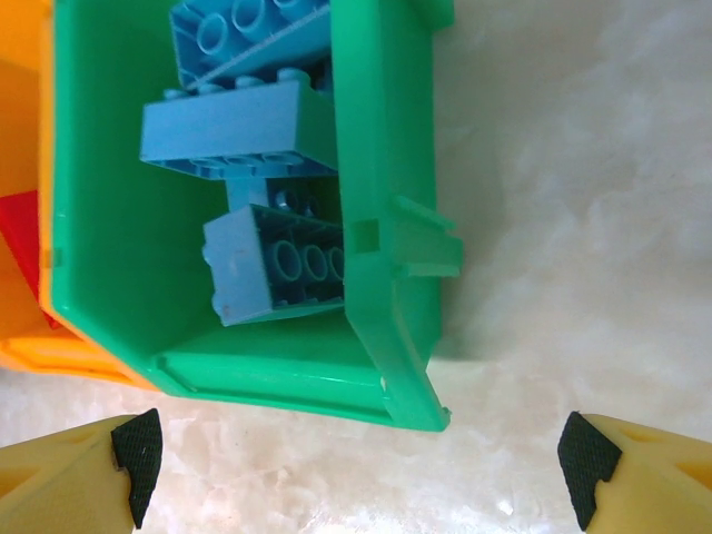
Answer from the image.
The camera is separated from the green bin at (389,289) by 90 mm.
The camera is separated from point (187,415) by 228 mm.
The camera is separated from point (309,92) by 120 mm.
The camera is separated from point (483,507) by 156 mm.
